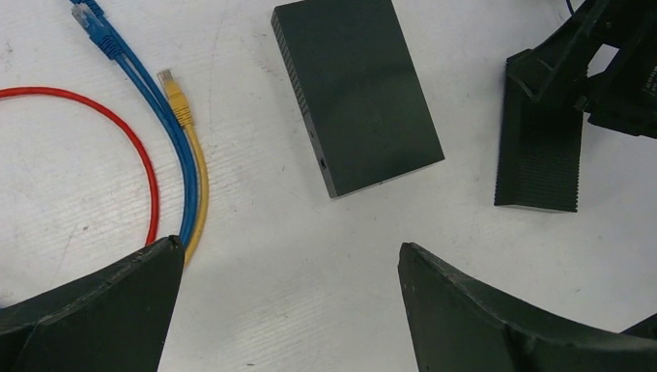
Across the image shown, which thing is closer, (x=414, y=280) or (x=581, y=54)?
(x=414, y=280)

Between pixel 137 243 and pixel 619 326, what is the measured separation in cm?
45.7

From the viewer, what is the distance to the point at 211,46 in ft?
1.123

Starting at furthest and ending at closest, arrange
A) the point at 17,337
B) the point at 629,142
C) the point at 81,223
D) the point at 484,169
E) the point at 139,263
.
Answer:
1. the point at 629,142
2. the point at 484,169
3. the point at 81,223
4. the point at 139,263
5. the point at 17,337

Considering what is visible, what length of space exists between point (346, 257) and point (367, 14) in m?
0.204

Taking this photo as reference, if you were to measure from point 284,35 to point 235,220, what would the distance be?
0.153 m

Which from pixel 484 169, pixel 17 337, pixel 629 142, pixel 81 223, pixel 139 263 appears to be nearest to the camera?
pixel 17 337

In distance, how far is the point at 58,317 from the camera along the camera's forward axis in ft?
0.248

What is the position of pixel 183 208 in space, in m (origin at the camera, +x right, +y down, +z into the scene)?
(-0.116, 0.018, 0.325)

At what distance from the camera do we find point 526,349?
65 mm

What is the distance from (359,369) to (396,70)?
0.254 meters

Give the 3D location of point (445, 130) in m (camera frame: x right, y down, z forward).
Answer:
(0.106, -0.050, 0.390)

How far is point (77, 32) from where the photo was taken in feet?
1.038

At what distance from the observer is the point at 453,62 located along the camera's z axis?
398 mm

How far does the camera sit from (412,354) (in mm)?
363

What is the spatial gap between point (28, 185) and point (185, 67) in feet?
0.489

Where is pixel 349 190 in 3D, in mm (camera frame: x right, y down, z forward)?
(16, 4, 336)

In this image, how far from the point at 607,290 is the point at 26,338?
1.595ft

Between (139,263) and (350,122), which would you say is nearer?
(139,263)

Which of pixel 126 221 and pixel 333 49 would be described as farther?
pixel 333 49

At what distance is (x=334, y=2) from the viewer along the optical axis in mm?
346

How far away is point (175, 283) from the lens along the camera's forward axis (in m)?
0.142

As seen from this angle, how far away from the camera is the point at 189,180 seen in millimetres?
322
